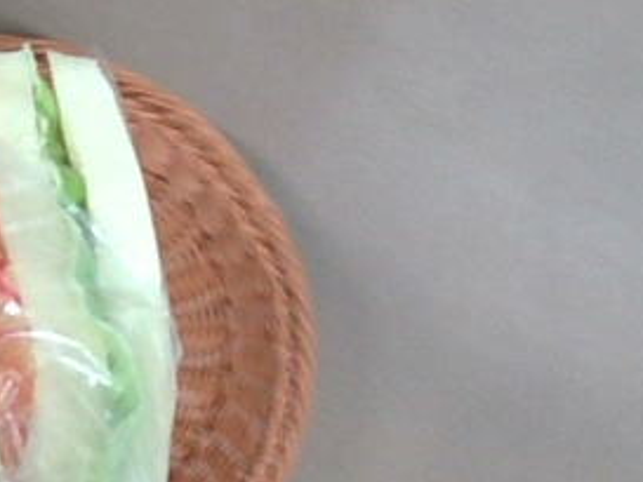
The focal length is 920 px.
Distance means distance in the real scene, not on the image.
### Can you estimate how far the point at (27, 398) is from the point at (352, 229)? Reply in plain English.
As the crow flies, the point at (352, 229) to the point at (27, 398) is 13.4 inches.

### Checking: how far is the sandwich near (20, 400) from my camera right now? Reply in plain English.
The picture puts the sandwich near (20, 400) at a depth of 5.2 inches.

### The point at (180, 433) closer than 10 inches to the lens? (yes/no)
no

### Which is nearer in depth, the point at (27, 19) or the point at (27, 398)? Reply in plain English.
In the comparison between the point at (27, 19) and the point at (27, 398), the closer to the camera is the point at (27, 398).

